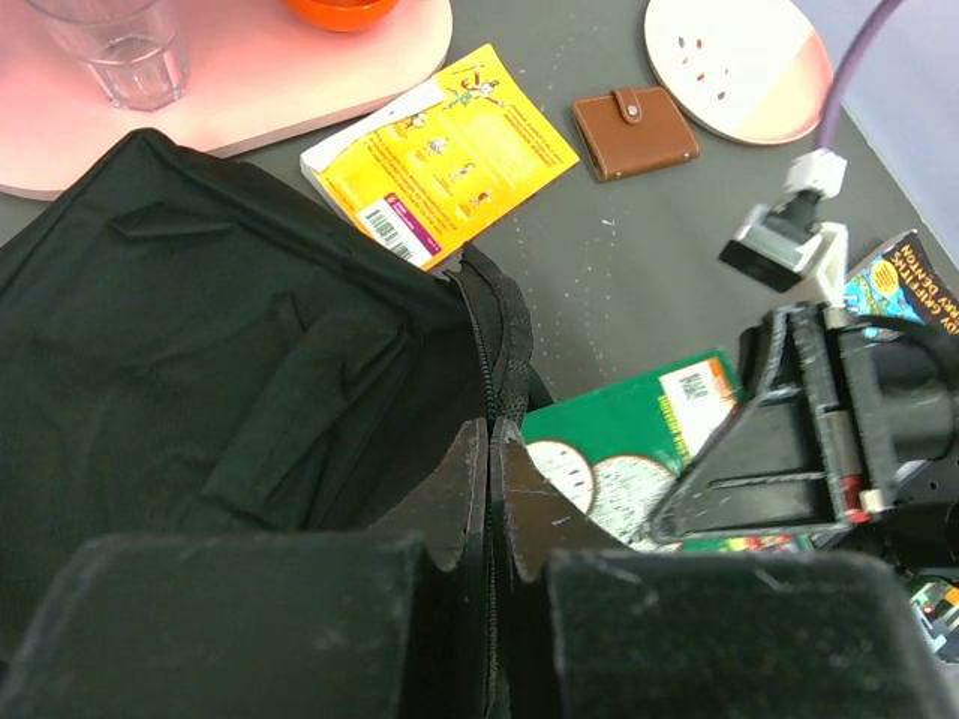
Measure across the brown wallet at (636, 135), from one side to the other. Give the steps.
True size ≈ 8.0 cm
Edge pixels: (623, 88), (647, 169)
Apparent size = √((647 - 623)² + (169 - 88)²) = 84 px
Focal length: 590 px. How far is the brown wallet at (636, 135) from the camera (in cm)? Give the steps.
Distance from the camera = focal length · true size / apparent size = 590 · 8.0 / 84 = 56.2 cm
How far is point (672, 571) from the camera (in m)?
0.033
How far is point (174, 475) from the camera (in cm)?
35.1
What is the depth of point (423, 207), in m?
0.463
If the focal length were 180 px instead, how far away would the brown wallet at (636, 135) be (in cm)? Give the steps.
Distance from the camera = focal length · true size / apparent size = 180 · 8.0 / 84 = 17.1 cm
